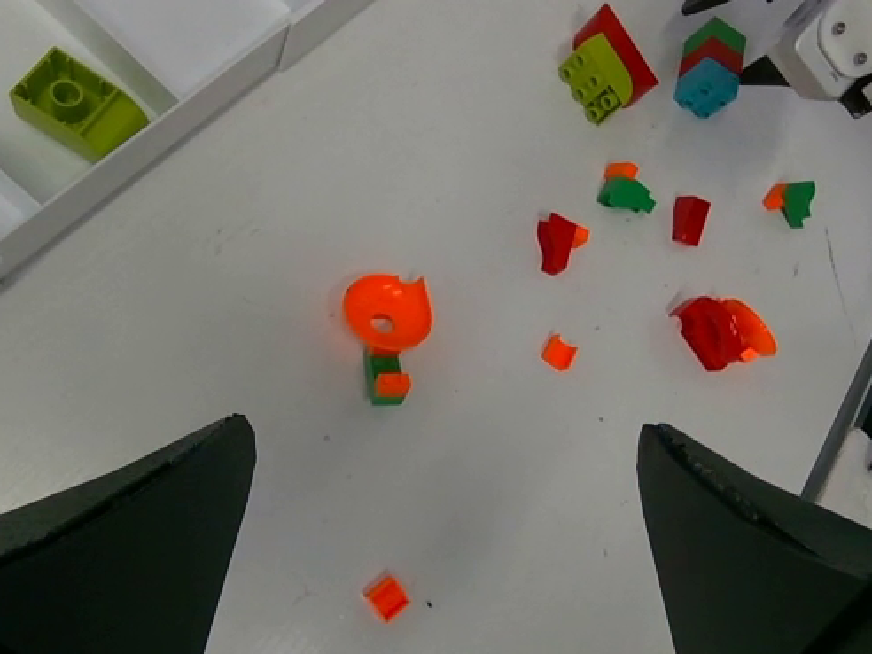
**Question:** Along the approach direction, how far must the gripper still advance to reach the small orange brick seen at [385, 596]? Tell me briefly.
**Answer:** 0.044 meters ahead.

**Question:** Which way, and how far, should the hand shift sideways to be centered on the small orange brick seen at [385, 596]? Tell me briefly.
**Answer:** Should be 0.037 meters left.

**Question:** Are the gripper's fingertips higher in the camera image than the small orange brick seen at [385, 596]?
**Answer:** Yes.

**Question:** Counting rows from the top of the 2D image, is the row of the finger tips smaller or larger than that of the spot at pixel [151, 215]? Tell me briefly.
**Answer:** The row number is larger for the finger tips.

